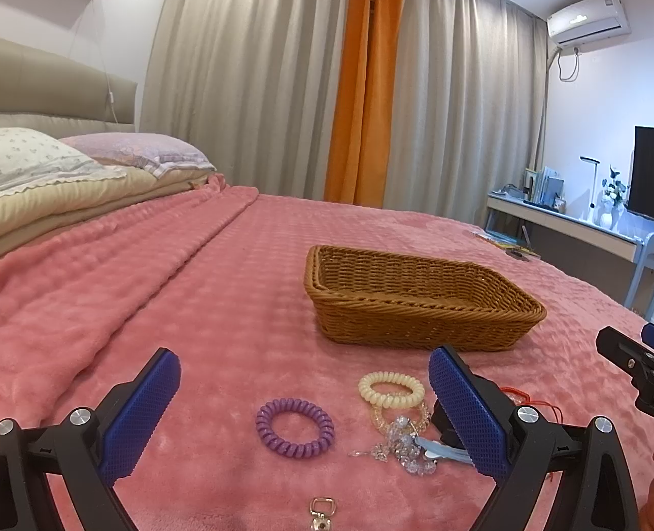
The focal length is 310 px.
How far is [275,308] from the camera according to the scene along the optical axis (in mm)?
367

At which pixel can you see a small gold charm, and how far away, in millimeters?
(321, 521), 126 millimeters

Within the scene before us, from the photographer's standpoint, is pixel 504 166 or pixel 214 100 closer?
pixel 214 100

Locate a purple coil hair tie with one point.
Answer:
(294, 428)

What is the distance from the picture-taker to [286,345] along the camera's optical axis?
0.971 ft

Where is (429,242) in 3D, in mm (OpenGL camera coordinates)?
(301, 68, -881)

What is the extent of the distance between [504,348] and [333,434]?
0.804ft

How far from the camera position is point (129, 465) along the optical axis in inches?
2.29

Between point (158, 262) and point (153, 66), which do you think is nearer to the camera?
point (158, 262)

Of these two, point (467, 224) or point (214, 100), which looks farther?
point (214, 100)

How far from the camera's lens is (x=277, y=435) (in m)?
0.183

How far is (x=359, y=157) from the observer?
79.33 inches

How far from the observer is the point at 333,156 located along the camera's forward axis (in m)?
2.007

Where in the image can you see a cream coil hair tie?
[390, 388]

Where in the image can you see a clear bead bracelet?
[401,440]

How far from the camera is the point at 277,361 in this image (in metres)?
0.267

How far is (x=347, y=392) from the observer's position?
241mm

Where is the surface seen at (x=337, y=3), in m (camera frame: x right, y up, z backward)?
(0.112, 1.858, -1.634)

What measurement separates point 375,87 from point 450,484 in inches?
86.71

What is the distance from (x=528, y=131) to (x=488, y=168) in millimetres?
583

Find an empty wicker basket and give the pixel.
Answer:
[416, 303]

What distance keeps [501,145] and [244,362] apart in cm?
251.5
